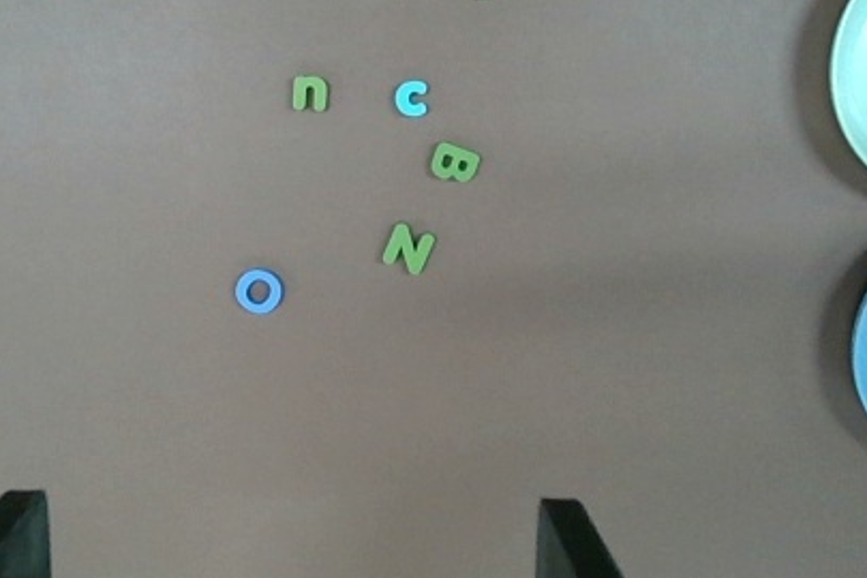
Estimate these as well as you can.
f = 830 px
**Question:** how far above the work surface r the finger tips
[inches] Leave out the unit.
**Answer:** 17.5

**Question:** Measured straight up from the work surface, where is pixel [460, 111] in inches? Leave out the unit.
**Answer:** 0.0

